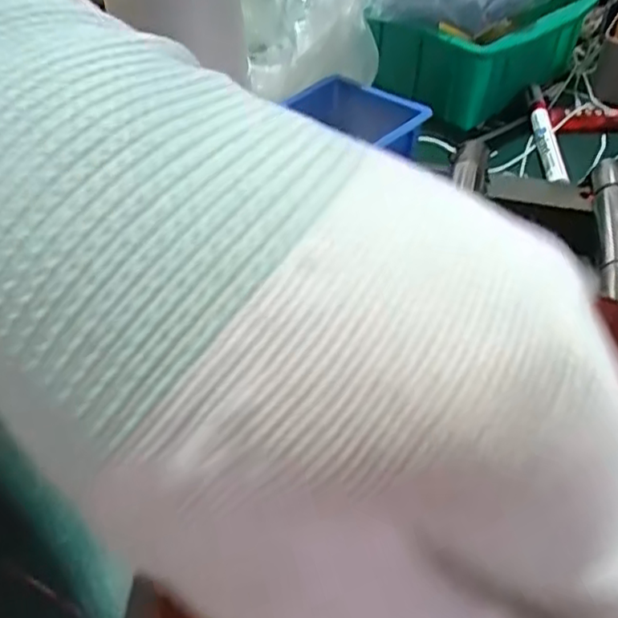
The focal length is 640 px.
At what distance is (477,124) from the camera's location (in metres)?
0.57

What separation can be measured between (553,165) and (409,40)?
171 mm

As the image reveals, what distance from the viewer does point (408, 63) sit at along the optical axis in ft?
1.87

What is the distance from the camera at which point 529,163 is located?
53.7 cm

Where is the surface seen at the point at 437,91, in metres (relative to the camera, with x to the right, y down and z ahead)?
(0.110, -0.187, 0.550)

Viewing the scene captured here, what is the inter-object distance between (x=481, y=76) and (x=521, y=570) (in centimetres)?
51.6

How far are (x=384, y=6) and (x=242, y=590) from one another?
1.849 ft

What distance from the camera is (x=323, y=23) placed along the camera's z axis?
1.578 feet

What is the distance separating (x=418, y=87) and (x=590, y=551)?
0.54 m

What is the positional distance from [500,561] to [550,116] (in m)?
0.56

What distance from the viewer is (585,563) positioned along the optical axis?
0.247 ft

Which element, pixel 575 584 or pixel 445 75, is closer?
pixel 575 584

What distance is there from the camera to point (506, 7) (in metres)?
0.54

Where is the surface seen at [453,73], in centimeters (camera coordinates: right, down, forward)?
(12.1, -19.7, 53.7)

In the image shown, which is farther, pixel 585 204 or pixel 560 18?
pixel 560 18

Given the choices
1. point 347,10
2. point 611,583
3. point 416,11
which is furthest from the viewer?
point 416,11

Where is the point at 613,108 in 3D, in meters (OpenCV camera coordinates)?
(0.270, -0.178, 0.570)

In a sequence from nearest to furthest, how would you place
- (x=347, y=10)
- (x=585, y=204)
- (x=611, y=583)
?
(x=611, y=583)
(x=585, y=204)
(x=347, y=10)

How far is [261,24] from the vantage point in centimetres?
63.2

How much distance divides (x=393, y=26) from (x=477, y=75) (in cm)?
9.5

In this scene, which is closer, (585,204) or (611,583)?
(611,583)

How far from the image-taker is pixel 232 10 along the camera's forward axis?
0.44 m

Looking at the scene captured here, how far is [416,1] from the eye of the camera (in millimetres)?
544
